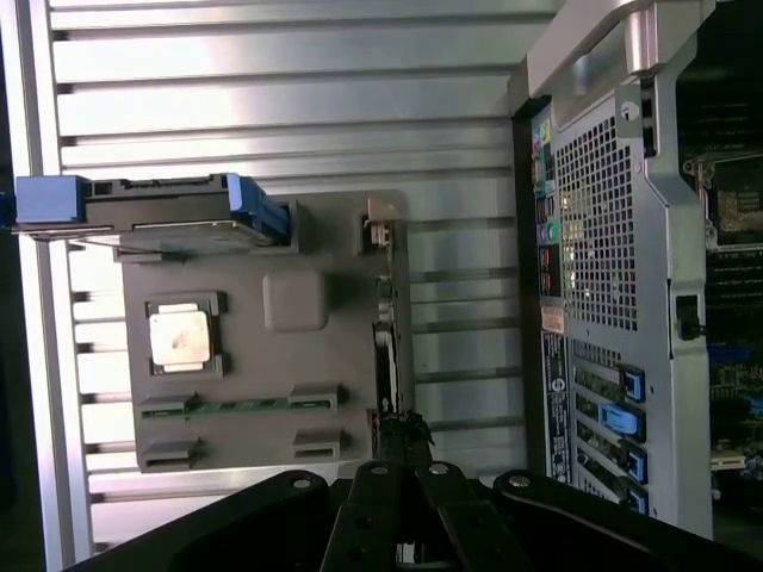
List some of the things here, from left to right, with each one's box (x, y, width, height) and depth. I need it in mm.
green RAM stick: [142, 398, 188, 20]; 344 mm
silver computer case: [509, 0, 205, 536]; 246 mm

